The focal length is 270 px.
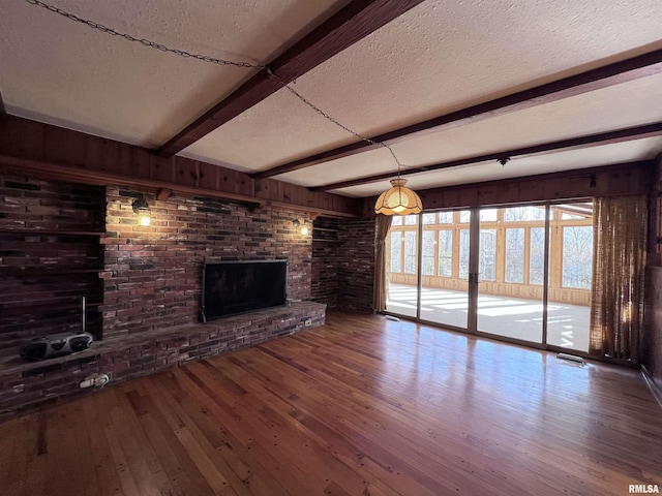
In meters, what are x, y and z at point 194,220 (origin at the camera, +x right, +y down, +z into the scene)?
(-1.91, -0.38, 3.83)

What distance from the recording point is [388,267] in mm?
5961

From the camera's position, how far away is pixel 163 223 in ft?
11.6

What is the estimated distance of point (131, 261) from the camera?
3252 millimetres

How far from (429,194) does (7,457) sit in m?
5.65

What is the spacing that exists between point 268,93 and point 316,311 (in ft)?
12.4

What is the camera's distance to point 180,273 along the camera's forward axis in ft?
12.1

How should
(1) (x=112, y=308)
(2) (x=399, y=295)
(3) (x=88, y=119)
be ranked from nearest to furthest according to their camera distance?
(3) (x=88, y=119) → (1) (x=112, y=308) → (2) (x=399, y=295)

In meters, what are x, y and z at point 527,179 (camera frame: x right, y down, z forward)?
(2.85, -1.00, 3.97)

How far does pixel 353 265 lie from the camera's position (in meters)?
6.40

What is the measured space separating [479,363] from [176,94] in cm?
421

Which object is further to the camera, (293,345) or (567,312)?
(567,312)

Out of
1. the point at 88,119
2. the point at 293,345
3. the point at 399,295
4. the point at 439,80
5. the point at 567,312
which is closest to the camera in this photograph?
the point at 439,80

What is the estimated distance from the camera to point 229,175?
383 cm

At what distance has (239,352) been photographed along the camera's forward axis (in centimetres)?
370

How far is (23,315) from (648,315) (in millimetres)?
6849

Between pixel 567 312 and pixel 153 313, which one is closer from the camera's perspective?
pixel 153 313

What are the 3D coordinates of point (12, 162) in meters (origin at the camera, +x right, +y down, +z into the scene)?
(-2.69, -0.72, 2.31)

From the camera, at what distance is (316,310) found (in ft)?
16.1

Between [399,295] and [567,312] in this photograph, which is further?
[399,295]

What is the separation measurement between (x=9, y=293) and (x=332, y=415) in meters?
3.35

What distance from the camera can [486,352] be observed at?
3.80 m

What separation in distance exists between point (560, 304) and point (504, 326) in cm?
266
